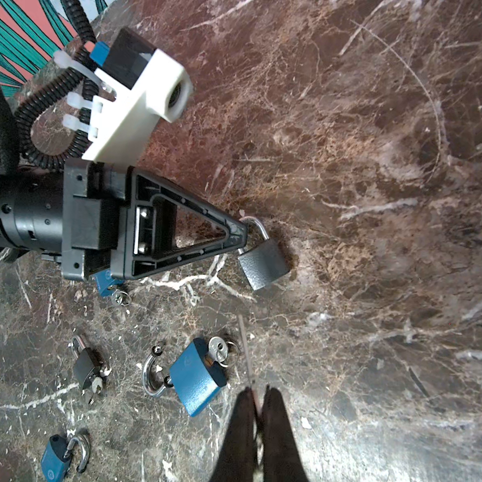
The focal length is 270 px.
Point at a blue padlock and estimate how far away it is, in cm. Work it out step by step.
Location: (198, 378)
Edge pixels: (182, 353), (210, 399)
Apparent size = sqrt((210 - 182)^2 + (399 - 353)^2) = 54 px
Actual size: about 4.3 cm
Distance from the camera = focal length * actual size / apparent size = 270 * 4.3 / 54 = 21.5 cm
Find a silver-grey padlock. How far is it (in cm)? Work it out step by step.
Location: (262, 262)
Edge pixels: (238, 259), (276, 240)
Apparent size = sqrt((276 - 238)^2 + (259 - 240)^2) = 42 px
Actual size: about 3.2 cm
Distance from the camera = focal length * actual size / apparent size = 270 * 3.2 / 42 = 20.6 cm
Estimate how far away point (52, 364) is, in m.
0.357
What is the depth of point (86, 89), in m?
0.180
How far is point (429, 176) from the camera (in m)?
0.168
